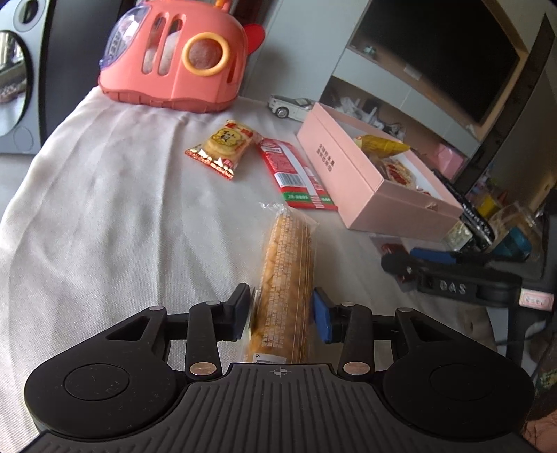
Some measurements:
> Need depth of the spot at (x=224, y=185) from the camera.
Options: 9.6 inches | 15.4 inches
9.6 inches
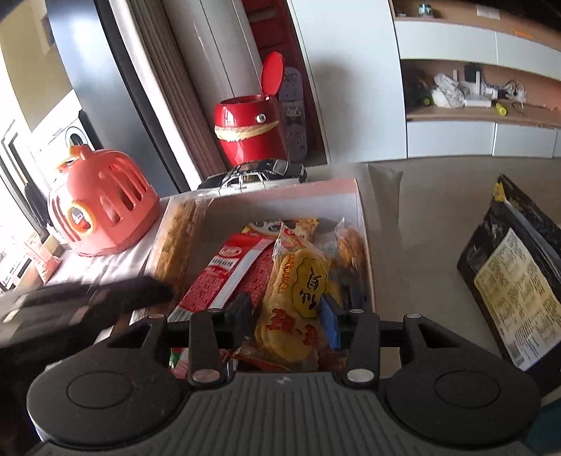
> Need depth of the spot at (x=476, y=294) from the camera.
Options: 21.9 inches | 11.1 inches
11.1 inches
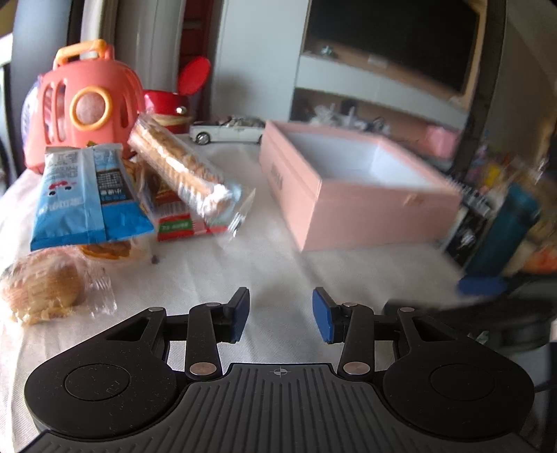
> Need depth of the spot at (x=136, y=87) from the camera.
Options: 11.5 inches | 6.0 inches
11.5 inches
